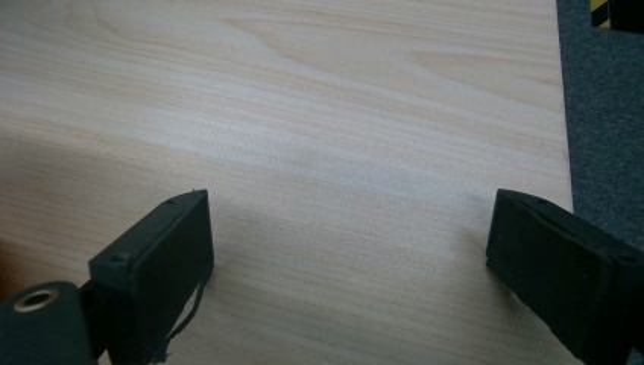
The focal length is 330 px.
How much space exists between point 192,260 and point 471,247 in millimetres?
81

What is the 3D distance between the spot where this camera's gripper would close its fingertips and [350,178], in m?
0.008

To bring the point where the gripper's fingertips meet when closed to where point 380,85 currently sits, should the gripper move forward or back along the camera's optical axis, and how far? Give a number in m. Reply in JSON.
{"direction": "forward", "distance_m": 0.020}

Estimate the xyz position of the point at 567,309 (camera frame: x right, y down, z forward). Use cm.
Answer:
(4.8, 2.5, 6.4)

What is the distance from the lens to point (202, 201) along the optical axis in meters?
0.082

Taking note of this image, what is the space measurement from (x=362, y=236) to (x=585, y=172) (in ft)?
3.158

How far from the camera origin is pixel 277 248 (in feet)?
0.345

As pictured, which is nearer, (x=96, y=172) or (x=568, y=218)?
(x=568, y=218)

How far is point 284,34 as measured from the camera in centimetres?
14.8

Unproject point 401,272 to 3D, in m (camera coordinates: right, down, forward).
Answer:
(0.024, 0.028, 0.100)

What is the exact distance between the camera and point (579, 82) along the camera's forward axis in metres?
0.937

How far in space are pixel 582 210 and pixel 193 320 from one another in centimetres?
94.8

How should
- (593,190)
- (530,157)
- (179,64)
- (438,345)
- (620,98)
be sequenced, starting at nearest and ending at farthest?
(438,345)
(530,157)
(179,64)
(593,190)
(620,98)

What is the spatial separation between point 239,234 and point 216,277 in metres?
0.015

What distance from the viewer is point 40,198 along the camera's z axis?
0.116 metres

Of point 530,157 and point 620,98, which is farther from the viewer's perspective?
point 620,98

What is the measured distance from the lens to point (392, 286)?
9.9cm

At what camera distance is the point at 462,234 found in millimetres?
105

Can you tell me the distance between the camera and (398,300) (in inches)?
3.82

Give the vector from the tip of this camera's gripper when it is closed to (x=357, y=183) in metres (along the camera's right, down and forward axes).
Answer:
(0.004, -0.006, 0.002)

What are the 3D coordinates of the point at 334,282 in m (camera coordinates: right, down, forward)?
(0.004, 0.030, 0.100)

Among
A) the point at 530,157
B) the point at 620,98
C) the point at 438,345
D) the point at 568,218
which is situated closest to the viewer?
the point at 568,218

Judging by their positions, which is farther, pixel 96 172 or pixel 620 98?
pixel 620 98

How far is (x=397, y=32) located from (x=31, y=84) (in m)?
0.160

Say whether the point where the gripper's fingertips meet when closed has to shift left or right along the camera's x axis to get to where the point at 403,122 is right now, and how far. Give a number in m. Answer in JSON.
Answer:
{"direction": "right", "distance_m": 0.022}

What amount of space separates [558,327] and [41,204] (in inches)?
6.12

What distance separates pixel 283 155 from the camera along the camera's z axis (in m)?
0.120
